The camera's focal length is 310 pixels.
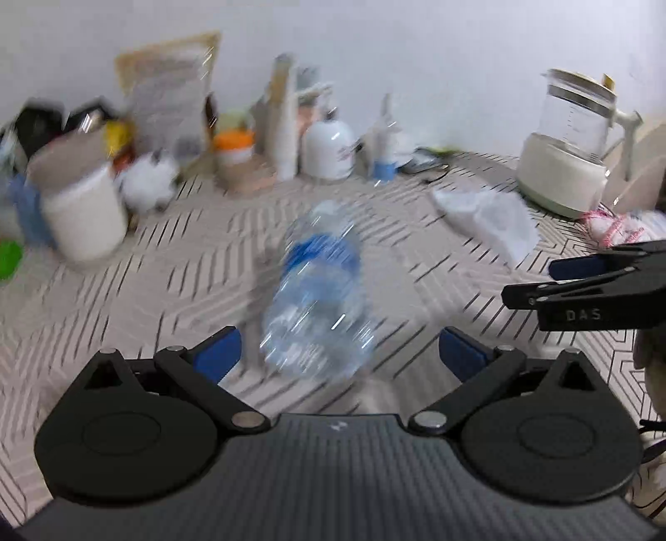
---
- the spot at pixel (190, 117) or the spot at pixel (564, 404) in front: The spot at pixel (564, 404)
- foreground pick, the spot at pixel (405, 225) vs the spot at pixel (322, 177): The spot at pixel (405, 225)
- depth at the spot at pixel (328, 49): 49 centimetres
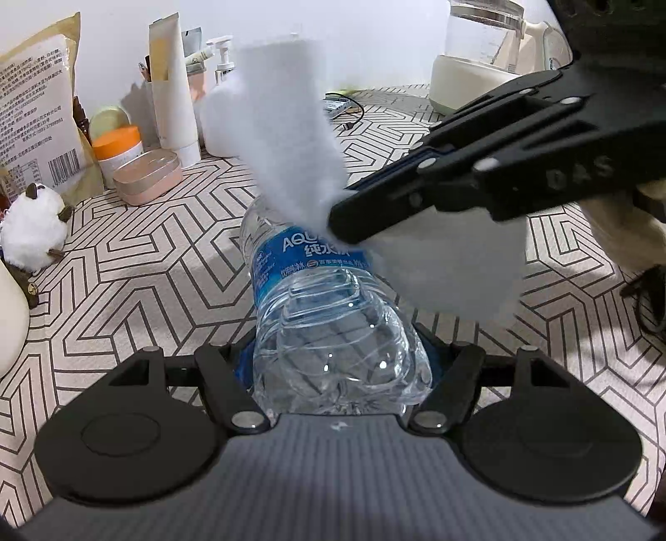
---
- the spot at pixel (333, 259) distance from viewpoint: 12 centimetres
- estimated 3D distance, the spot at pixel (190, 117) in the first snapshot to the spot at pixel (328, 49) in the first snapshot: 29 centimetres
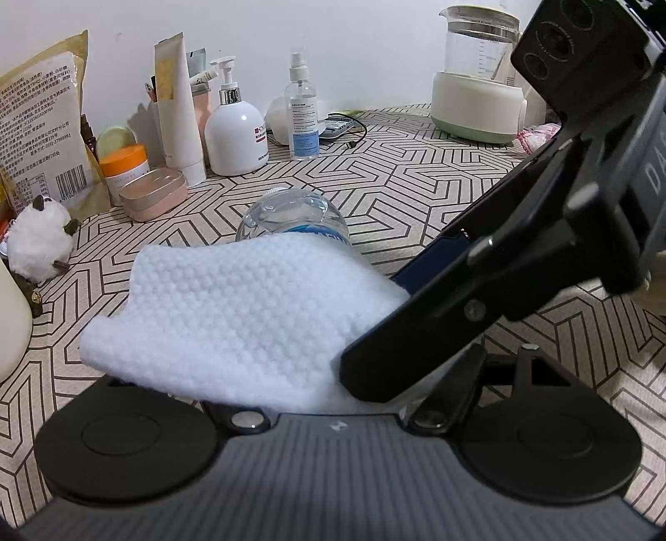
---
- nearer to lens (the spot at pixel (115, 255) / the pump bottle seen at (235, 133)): The spot at pixel (115, 255)
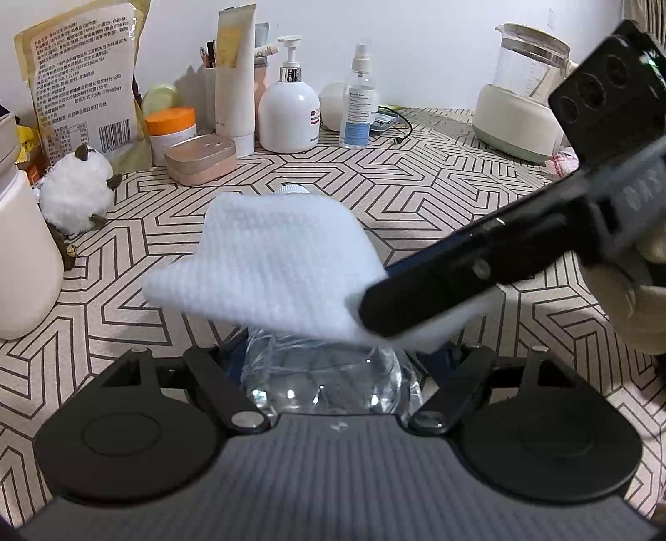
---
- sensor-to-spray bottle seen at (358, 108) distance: 35 centimetres
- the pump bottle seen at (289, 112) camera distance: 33 centimetres
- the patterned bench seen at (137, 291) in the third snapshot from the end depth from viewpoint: 19 centimetres
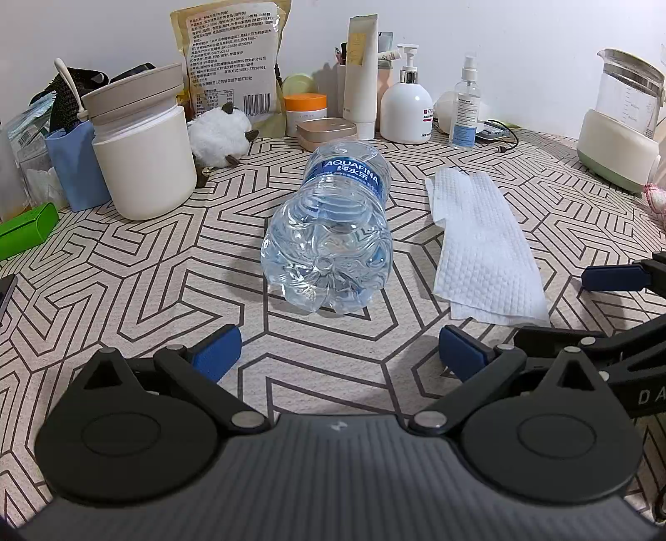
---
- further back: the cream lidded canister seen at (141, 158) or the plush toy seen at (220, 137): The plush toy
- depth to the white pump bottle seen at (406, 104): 38 centimetres
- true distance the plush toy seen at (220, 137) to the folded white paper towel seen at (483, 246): 29 centimetres
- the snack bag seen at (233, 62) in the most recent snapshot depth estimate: 36 centimetres
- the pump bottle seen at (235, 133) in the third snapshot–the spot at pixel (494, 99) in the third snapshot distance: 38 centimetres
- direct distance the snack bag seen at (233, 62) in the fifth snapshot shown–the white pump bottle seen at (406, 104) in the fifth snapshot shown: 25 centimetres
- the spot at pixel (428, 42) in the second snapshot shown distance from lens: 60 centimetres
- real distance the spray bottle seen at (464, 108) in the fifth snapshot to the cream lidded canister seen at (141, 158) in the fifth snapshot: 40 centimetres
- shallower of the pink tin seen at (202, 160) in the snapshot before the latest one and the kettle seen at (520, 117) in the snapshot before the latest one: The pink tin
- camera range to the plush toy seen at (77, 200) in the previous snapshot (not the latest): 20 centimetres
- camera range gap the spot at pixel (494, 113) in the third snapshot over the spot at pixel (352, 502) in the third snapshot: 37 centimetres
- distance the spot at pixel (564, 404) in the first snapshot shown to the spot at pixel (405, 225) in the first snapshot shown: 32 centimetres
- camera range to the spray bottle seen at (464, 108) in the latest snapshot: 37 centimetres
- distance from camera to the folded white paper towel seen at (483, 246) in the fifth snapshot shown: 21 centimetres
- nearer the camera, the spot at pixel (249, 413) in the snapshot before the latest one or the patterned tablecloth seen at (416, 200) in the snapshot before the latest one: The spot at pixel (249, 413) in the snapshot before the latest one
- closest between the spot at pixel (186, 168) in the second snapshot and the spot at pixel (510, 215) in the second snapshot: The spot at pixel (510, 215) in the second snapshot
